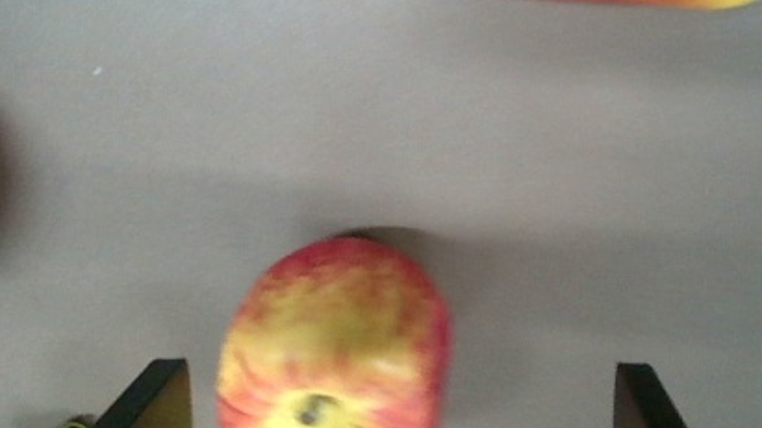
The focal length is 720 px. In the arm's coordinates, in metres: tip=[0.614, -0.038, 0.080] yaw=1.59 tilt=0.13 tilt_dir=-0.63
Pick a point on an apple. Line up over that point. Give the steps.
Apple: at (334, 373)
Going straight down, the gripper lands at: (421, 321)
Gap right in the picture ≈ -0.022 m
Gap up in the picture ≈ -0.008 m
Picture right, in the arm's axes = (cos(yaw), sin(yaw)) = (cos(1.59), sin(1.59)) = (-0.019, 1.000)
Picture up, in the arm's axes = (-sin(yaw), cos(yaw)) = (-1.000, -0.019)
Move = gap right · picture right + gap up · picture up = -0.022 · (-0.019, 1.000) + (-0.008) · (-1.000, -0.019) = (0.008, -0.022) m
New position = tip + move = (0.614, -0.038) + (0.008, -0.022) = (0.622, -0.060) m
Distance to move = √(0.008² + (-0.022)²) = 0.023 m
Lined up before moving (within 0.02 m)? 0.023 ≥ 0.02, so no
